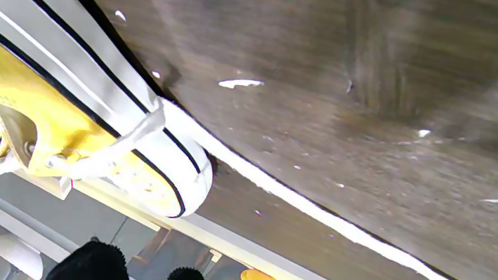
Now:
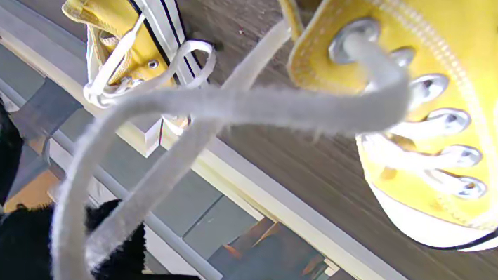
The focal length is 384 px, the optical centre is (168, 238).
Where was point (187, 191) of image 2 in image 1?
[100, 220]
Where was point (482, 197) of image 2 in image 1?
[162, 191]
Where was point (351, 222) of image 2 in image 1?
[210, 217]
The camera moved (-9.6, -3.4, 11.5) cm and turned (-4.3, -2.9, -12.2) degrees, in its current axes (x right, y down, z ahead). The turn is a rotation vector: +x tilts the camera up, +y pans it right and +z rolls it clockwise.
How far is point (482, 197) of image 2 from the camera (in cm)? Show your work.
Same point in image 1: (162, 191)
Lens distortion: small
Without the rotation = (162, 191) rotated by (4.3, 2.9, 12.2) degrees = (195, 163)
Parallax in x = 195 - 482 = -287 px
Pixels from centre = 195 - 168 = 27 px
Depth = (focal length * move right - pixels from centre * move ahead) / parallax = (384 * (-9.6) - 27 * 11.5) / (-287) = (-3686.4 - 310.5) / (-287) = -3996.9 / (-287) = 13.9 cm
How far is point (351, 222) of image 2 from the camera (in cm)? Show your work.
Same point in image 1: (210, 217)
Lens distortion: small
Without the rotation = (210, 217) rotated by (4.3, 2.9, 12.2) degrees = (237, 199)
Parallax in x = 237 - 351 = -114 px
Pixels from centre = 237 - 168 = 69 px
Depth = (focal length * move right - pixels from centre * move ahead) / parallax = (384 * (-9.6) - 69 * 11.5) / (-114) = (-3686.4 - 793.5) / (-114) = -4479.9 / (-114) = 39.3 cm
